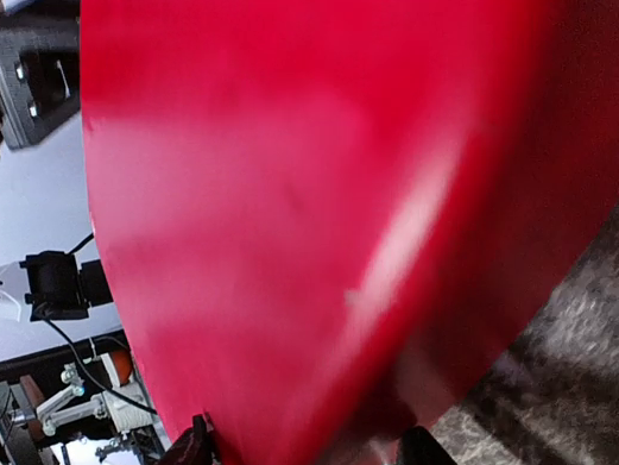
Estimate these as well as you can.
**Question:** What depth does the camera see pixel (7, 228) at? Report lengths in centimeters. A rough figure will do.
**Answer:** around 57 centimeters

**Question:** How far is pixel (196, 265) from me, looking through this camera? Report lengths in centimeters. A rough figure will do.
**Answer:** around 8 centimeters

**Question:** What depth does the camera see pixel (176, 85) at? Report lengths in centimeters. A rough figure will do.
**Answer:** around 7 centimeters

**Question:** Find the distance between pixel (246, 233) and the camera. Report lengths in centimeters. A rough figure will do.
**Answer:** around 6 centimeters

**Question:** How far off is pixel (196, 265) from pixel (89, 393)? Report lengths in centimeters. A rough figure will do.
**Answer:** around 143 centimeters

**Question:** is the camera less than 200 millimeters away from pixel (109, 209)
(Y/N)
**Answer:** Y

